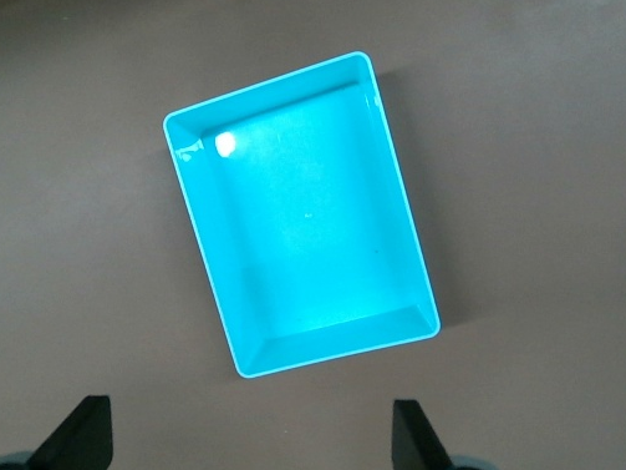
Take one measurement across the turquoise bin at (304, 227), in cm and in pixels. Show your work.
Real size: about 32.2 cm
Edge pixels: (263, 83), (342, 357)
Size in the image = sqrt((342 - 263)^2 + (357 - 83)^2) = 285 px
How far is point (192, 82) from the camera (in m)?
0.630
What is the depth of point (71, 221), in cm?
67.8
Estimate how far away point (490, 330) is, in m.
0.613
